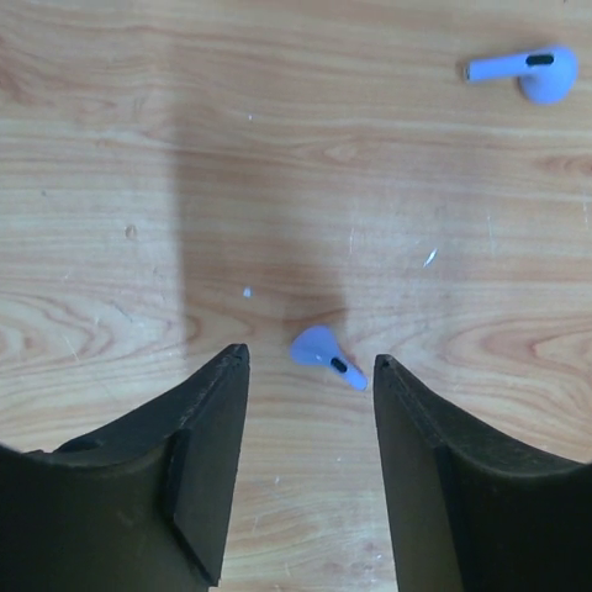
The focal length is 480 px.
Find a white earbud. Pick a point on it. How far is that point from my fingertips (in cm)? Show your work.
Where the fingertips would meet: at (307, 360), depth ≈ 14.9 cm
White earbud: at (546, 70), depth ≈ 14.0 cm
Ahead = object depth − fingertip depth = 14.0 − 14.9 = -0.9 cm
Right of the fingertips ≈ 7.0 cm
Down from the fingertips ≈ -8.6 cm
Straight-line distance = √(ahead² + right² + down²) = √((-0.9)² + 7.0² + (-8.6)²) = 11.1 cm
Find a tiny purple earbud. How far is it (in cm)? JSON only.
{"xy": [315, 348], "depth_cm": 17.1}
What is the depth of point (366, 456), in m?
0.191
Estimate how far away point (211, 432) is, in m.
0.099
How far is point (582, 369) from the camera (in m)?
0.191
